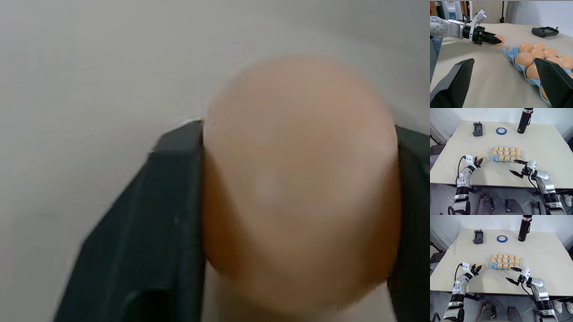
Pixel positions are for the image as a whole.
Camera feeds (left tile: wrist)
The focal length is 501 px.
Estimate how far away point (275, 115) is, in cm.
8.2
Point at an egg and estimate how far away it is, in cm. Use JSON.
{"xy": [300, 182], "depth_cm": 7.6}
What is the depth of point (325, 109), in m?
0.083
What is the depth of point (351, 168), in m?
0.077
